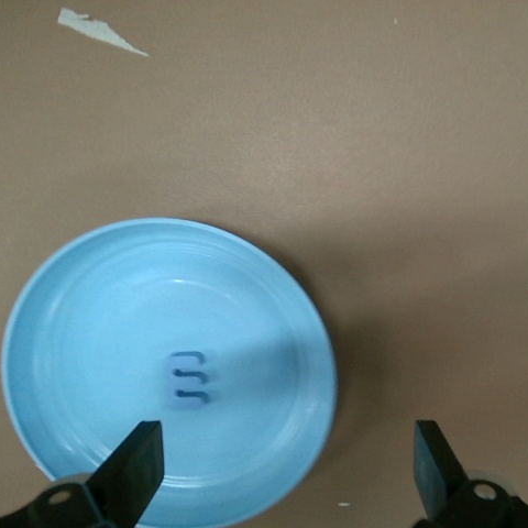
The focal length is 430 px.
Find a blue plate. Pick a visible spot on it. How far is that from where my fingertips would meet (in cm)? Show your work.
Where the fingertips would meet: pixel (290, 430), depth ≈ 16.4 cm
Blue plate: pixel (83, 320), depth ≈ 26.2 cm
Forward = object depth - fingertip depth = 26.2 - 16.4 = 9.8 cm
Right of the fingertips ≈ -13.4 cm
Down from the fingertips ≈ -3.0 cm
Distance = √(forward² + right² + down²) = √(9.8² + (-13.4)² + (-3.0)²) = 16.9 cm
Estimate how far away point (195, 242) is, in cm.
24.9
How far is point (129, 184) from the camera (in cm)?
26.0
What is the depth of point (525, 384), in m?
0.282
